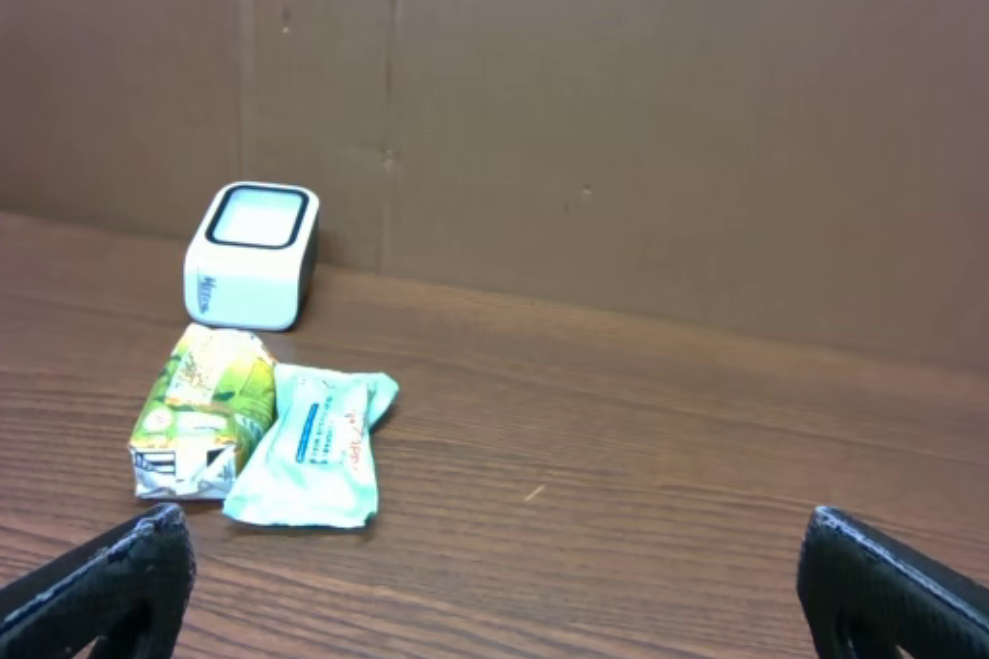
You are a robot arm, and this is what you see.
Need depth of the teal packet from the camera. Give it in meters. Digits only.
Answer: 0.328
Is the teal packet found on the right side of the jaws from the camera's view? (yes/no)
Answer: no
